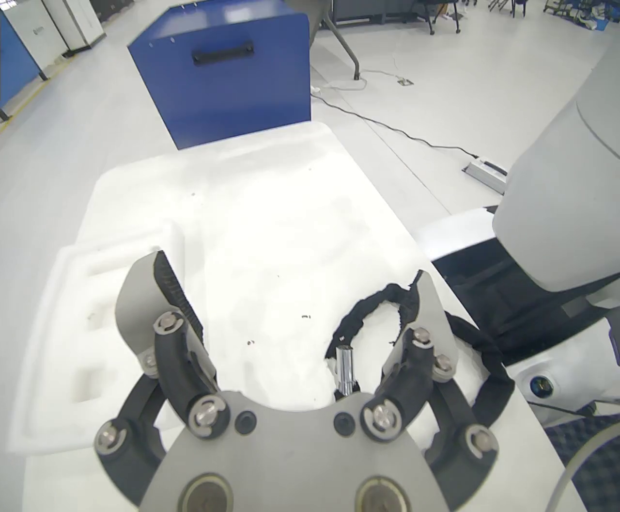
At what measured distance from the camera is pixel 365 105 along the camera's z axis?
1.88m

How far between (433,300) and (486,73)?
3349mm

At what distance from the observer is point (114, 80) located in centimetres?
267.5

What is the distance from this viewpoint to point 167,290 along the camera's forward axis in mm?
95

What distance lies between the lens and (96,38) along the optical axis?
4.11 metres

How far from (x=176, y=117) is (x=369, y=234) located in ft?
1.95

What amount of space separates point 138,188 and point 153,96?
0.24m

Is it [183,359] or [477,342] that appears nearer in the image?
[183,359]

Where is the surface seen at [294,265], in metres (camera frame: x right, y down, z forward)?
(-0.003, 0.008, 0.366)

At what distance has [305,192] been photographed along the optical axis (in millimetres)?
463

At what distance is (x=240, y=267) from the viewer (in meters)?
0.37

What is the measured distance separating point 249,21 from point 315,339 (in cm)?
66.1

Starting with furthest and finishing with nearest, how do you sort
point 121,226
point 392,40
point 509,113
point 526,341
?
point 392,40, point 509,113, point 526,341, point 121,226

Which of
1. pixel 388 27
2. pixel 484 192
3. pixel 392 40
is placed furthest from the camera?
pixel 388 27

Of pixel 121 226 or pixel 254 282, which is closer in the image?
pixel 254 282

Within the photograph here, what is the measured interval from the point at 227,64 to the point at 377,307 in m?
0.63

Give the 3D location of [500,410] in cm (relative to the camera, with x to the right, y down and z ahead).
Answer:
(21.3, 15.7, 22.4)

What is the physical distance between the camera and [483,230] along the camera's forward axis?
2.245 feet

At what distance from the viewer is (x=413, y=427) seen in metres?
0.24

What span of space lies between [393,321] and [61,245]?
5.832 ft

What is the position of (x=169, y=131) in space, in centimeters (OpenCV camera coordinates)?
(-35.1, -35.5, 62.1)

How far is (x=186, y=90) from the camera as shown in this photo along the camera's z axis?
0.55m

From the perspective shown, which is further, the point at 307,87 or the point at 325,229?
the point at 307,87
